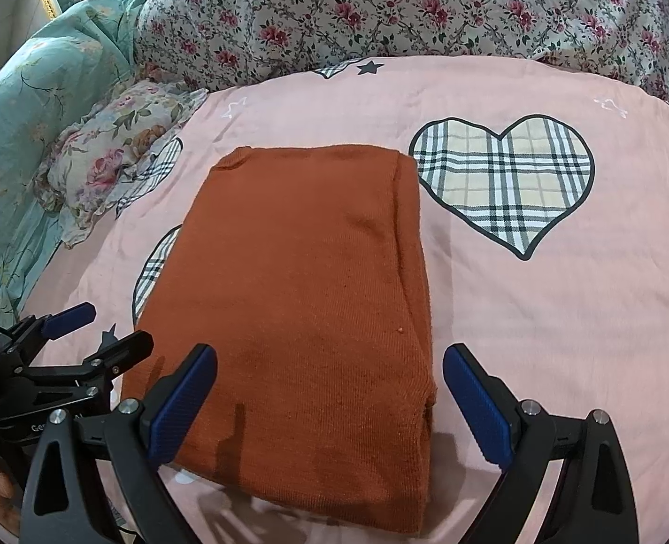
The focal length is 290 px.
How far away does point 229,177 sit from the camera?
29.4cm

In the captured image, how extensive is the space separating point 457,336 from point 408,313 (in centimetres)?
4.5

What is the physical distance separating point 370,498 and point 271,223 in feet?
0.661

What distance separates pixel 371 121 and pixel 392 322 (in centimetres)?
26.8

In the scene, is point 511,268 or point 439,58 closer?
point 511,268

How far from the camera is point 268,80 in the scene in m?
0.454

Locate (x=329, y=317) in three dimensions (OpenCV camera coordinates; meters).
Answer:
(-0.003, 0.026, 0.162)

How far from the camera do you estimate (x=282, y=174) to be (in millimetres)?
263

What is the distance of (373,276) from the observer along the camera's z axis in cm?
17.2

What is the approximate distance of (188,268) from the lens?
22.6cm

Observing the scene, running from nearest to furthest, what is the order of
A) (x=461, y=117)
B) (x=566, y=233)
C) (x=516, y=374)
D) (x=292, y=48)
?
(x=516, y=374)
(x=566, y=233)
(x=461, y=117)
(x=292, y=48)

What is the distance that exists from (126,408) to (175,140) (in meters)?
0.551

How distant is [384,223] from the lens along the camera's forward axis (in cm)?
18.9

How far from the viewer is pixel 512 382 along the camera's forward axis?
0.436 ft

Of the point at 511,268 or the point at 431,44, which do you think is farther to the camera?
the point at 431,44

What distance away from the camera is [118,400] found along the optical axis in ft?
0.658

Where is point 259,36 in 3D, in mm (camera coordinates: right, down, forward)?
(-132, -420, 374)
